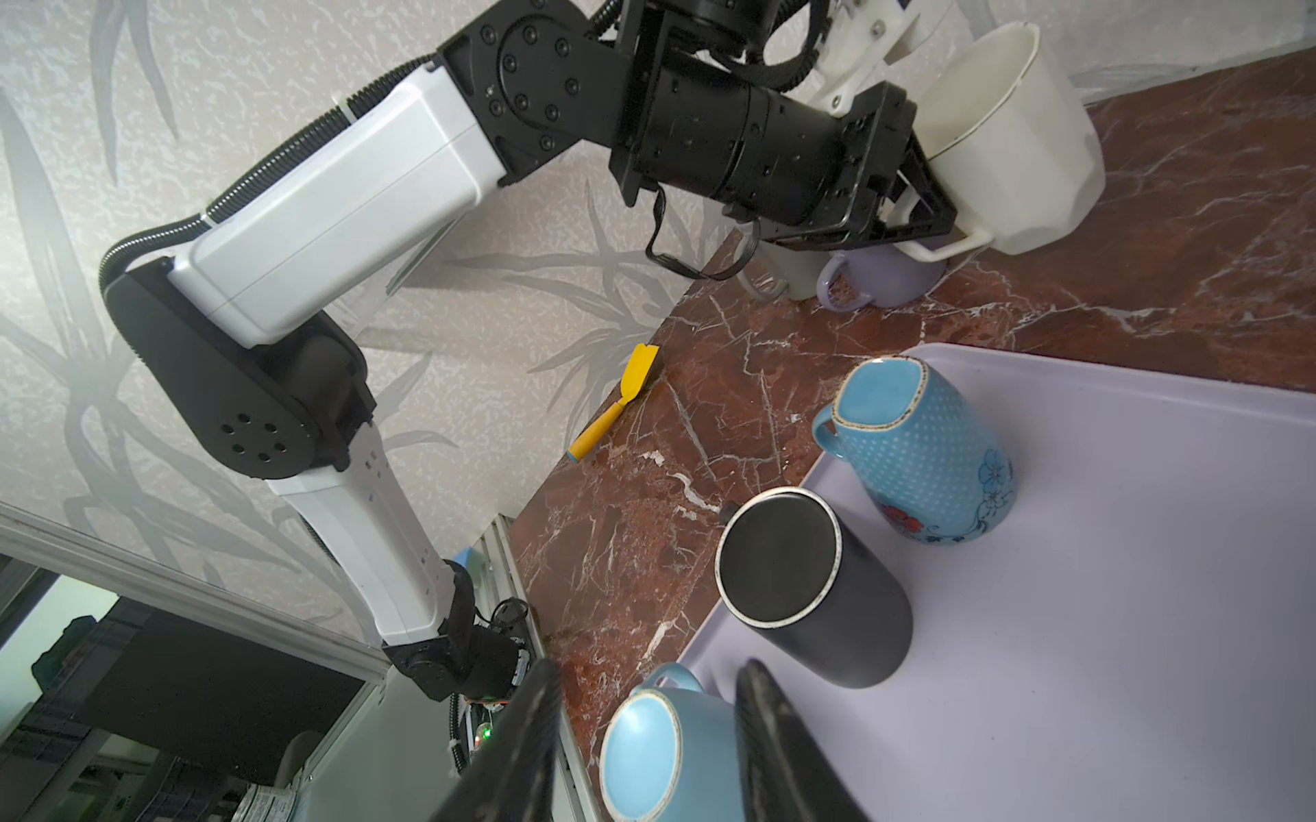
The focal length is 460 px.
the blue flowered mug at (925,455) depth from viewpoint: 25.1 centimetres.
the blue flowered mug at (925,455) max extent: 12.0 centimetres.
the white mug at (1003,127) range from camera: 25.2 centimetres.
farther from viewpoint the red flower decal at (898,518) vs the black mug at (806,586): The red flower decal.
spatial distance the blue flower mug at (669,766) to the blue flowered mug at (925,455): 20.1 centimetres.
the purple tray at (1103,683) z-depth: 21.6 centimetres.
